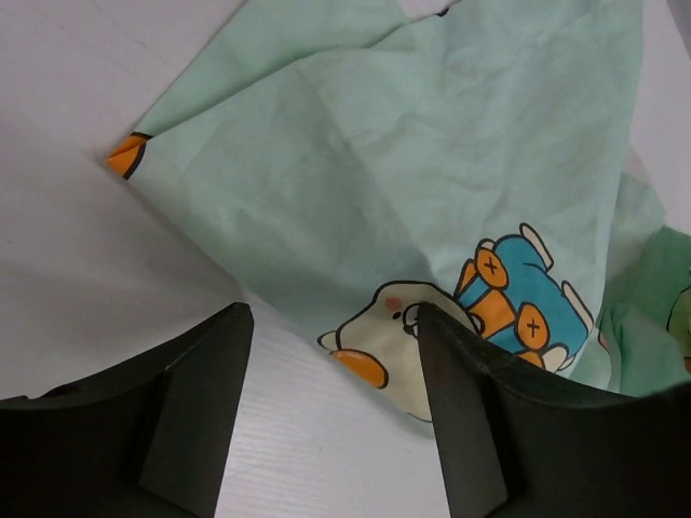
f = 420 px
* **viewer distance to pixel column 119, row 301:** 133 mm
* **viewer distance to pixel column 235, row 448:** 169 mm
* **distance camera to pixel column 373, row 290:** 154 mm
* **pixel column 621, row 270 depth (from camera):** 260 mm
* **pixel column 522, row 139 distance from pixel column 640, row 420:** 167 mm
